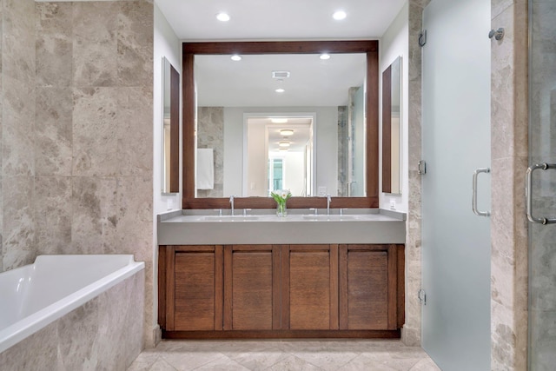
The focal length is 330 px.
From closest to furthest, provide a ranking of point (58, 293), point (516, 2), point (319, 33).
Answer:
point (516, 2) → point (58, 293) → point (319, 33)

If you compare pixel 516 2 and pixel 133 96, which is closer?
pixel 516 2

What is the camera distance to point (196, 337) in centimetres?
248

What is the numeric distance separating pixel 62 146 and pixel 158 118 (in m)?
0.71

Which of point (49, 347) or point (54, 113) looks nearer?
point (49, 347)

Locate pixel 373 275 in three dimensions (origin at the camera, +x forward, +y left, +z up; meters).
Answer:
(2.45, -0.71, -0.68)

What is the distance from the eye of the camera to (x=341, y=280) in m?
2.44

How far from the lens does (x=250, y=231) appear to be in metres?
2.46

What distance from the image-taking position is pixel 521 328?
3.93 ft

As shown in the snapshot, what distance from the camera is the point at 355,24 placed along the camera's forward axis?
2.69 metres

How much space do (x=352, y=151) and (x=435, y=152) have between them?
0.98 metres

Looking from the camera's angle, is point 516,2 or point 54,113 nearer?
point 516,2

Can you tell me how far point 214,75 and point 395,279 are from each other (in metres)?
2.35

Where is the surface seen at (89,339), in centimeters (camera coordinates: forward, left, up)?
(164, 95, -77)

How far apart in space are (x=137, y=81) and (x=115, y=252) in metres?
1.24

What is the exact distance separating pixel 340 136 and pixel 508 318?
209cm

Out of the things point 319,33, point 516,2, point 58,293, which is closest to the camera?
point 516,2

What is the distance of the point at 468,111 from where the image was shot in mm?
1758

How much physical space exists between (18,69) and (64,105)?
334 mm

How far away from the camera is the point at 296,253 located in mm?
2451

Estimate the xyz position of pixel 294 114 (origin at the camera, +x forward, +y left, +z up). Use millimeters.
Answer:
(3090, -152, 676)

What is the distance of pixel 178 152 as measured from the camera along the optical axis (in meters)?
2.88

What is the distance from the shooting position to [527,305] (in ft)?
3.93
